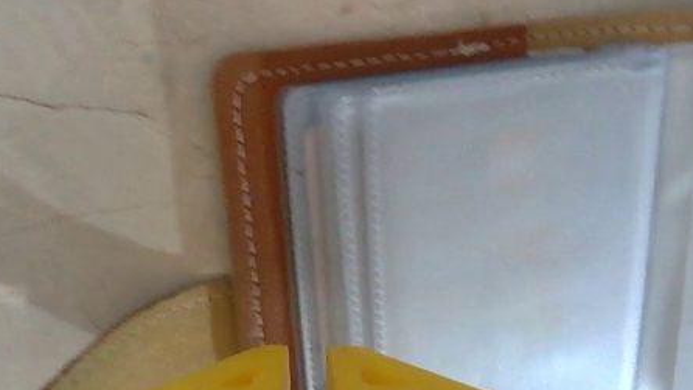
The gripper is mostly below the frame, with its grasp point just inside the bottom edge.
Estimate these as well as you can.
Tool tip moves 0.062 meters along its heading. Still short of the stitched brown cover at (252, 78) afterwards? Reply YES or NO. NO
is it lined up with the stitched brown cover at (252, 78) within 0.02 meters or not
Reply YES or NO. NO
